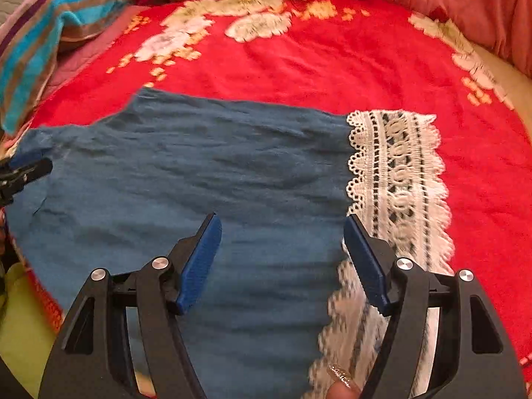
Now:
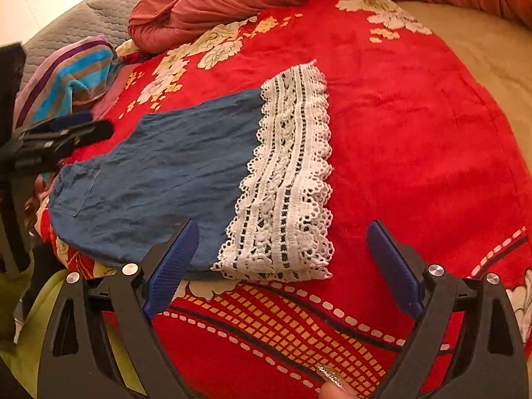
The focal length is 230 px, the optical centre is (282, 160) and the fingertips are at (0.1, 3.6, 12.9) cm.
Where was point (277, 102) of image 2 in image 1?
[377, 162]
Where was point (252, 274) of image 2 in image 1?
out of view
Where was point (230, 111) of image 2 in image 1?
[293, 143]
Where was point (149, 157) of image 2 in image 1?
[143, 173]
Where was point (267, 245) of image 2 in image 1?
out of view
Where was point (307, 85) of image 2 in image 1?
[427, 155]
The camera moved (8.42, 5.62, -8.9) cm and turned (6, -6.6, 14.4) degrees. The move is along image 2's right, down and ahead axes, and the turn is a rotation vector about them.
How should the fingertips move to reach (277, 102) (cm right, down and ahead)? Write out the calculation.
Match in image 1: (377, 162)
Lens distortion: small
Corrected for the turn = (377, 162) rotated by (-6, 6.6, -14.4) degrees = (410, 158)
Disparity in x = 410 - 277 = 133 px
Pixels from centre = 410 - 282 = 128 px
Depth = (focal length * move right - pixels from centre * move ahead) / disparity = (230 * 8.42 - 128 * (-8.9)) / 133 = (1936.6 - (-1139.2)) / 133 = 3075.8 / 133 = 23.1 cm
Right of the camera = (x - centre x) * depth / focal length = (277 - 282) * 23.1 / 230 = -0.5 cm
Down from the camera = (y - centre y) * depth / focal length = (102 - 160) * 23.1 / 230 = -5.8 cm
Offset = (right, down, depth) - fingertips = (-0.5, -5.8, 23.1) - (0.1, 3.6, 12.9) = (-0.6, -9.4, 10.2) cm
Between the fingers? no
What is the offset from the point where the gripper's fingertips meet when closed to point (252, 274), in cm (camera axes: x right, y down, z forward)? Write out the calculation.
Match in image 1: out of view, so can't triangulate
Depth ~ 12.0 cm
Right of the camera ~ -1.7 cm
Down from the camera ~ 6.5 cm
Offset = (right, down, depth) - fingertips = (-1.7, 6.5, 12.0) - (0.1, 3.6, 12.9) = (-1.8, 2.9, -0.9) cm
Between the fingers? no
